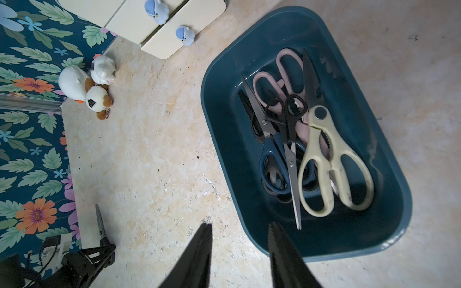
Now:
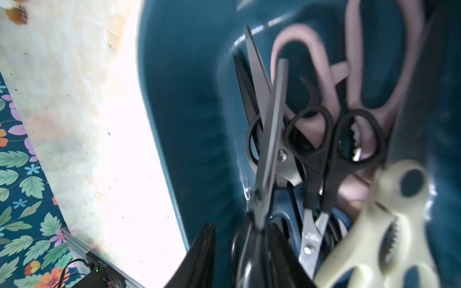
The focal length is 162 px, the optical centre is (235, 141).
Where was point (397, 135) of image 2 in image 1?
[308, 97]
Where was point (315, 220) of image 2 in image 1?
[289, 147]
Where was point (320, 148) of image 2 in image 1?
[281, 114]
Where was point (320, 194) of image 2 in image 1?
[289, 134]
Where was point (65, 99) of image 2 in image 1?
[125, 158]
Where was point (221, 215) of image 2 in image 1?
[244, 175]
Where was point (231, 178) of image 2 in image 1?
[246, 156]
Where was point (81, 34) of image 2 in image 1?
[147, 112]
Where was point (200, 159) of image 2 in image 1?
[228, 139]
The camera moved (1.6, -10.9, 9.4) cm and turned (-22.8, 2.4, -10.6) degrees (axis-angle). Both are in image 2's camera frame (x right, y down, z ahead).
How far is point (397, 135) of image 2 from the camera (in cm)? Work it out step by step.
Match in image 1: (308, 97)
Lens distortion: small
Without the rotation = (308, 97) rotated by (22.8, -2.4, 10.6) degrees = (328, 35)
Parallax in y = 35 - 135 = -100 px
Pixels from centre = 35 - 141 = -106 px
Depth = (focal length · move down - pixels from centre · move ahead) / parallax = (162 · (-10.9) - (-106) · 9.4) / (-100) = (-1765.8 - (-996.4)) / (-100) = -769.4 / (-100) = 7.7 cm
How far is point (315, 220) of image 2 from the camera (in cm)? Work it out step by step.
Match in image 1: (289, 147)
Lens distortion: small
Without the rotation = (289, 147) rotated by (22.8, -2.4, 10.6) degrees = (288, 91)
Parallax in y = 91 - 220 = -129 px
Pixels from centre = 91 - 141 = -50 px
Depth = (focal length · move down - pixels from centre · move ahead) / parallax = (162 · (-10.9) - (-50) · 9.4) / (-129) = (-1765.8 - (-470)) / (-129) = -1295.8 / (-129) = 10.0 cm
